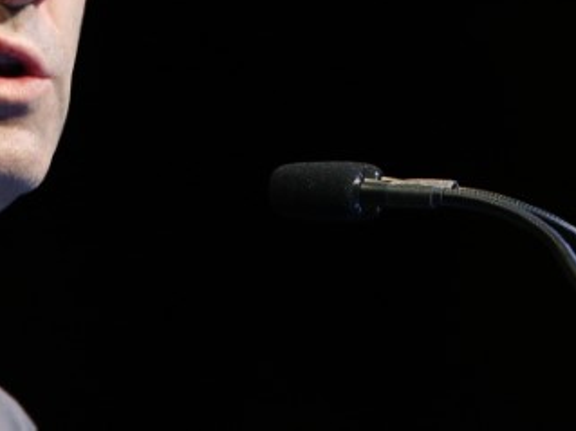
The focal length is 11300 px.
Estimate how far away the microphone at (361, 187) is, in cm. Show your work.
Edges: (267, 187), (456, 187)
Actual span across the view ≈ 7.3 cm
Span in pixels = 456 − 267 = 189 px
Depth = focal length × actual span ÷ span in pixels = 11300 × 7.3 ÷ 189 = 436.5 cm
